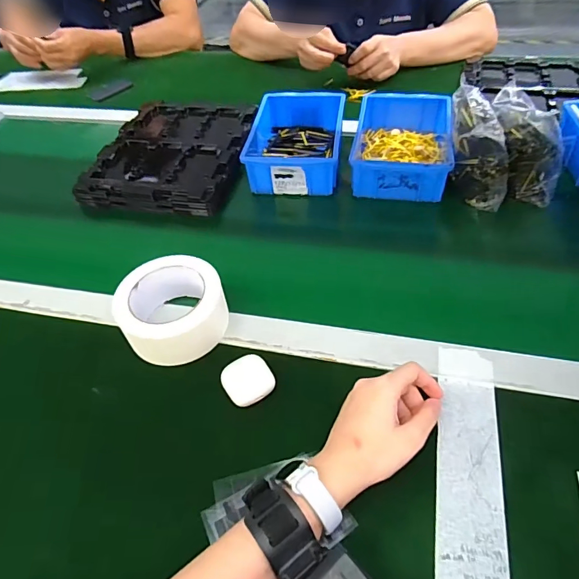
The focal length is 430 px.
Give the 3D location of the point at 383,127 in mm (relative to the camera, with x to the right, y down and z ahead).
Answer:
(160, -275, 724)

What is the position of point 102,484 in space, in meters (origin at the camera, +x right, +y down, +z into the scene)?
(-0.168, 0.175, 0.382)

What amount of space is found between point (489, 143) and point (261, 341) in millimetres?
379

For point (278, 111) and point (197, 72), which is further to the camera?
point (197, 72)

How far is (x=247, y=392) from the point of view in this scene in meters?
0.408

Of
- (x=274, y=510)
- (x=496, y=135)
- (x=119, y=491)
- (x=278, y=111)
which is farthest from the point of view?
(x=278, y=111)

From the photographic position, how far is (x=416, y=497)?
351 mm

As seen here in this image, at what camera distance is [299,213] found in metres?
0.672

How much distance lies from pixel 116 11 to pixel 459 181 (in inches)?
41.74

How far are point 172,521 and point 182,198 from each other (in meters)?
0.416

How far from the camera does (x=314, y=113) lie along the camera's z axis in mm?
735

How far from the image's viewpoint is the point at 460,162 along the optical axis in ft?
1.891

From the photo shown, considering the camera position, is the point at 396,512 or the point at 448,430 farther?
the point at 448,430

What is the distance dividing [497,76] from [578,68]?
0.162 meters

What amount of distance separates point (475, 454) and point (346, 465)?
0.125 m

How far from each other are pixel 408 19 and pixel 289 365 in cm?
92.5

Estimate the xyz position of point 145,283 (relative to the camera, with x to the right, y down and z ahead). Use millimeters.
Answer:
(-157, -6, 464)

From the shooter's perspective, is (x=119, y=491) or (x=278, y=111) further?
(x=278, y=111)

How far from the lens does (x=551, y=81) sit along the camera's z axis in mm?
795

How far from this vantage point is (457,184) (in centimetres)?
60.3

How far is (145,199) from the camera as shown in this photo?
2.093 ft

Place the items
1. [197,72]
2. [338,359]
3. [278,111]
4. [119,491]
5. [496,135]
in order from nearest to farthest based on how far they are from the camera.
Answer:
[119,491] → [338,359] → [496,135] → [278,111] → [197,72]

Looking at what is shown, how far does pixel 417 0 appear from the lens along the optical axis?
96.3cm
